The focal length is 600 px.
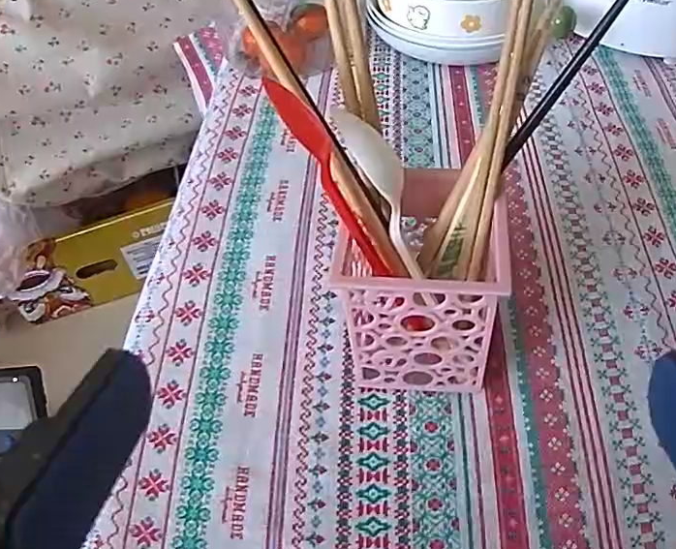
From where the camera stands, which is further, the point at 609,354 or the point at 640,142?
the point at 640,142

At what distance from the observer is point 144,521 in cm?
28.5

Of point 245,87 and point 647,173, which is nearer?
point 647,173

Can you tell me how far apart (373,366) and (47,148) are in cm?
51.2

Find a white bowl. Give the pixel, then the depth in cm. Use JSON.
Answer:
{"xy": [430, 15], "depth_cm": 45.4}

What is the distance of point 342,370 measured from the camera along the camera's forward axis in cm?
33.6

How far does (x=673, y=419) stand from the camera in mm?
93

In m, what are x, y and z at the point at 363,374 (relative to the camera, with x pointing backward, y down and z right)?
(-0.317, 0.054, 0.013)

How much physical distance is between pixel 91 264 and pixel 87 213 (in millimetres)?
64

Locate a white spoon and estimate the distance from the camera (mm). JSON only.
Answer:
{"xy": [376, 169], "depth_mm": 251}

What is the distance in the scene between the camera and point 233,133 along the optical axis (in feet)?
1.54

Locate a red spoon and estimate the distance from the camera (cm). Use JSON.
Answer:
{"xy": [318, 151], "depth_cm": 24.6}

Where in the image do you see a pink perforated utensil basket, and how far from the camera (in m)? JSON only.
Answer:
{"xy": [423, 320], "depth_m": 0.268}

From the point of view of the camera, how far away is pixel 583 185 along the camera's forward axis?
40.5cm

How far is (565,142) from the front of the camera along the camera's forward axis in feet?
1.42

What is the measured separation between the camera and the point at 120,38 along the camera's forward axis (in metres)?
0.59

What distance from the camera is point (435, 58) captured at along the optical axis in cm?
49.1

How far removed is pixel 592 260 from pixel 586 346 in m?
0.07

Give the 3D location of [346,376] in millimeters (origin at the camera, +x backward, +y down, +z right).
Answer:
(-334, 58, 4)

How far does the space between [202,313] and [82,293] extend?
449 mm

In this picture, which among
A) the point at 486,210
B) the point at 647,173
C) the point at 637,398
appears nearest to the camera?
the point at 486,210
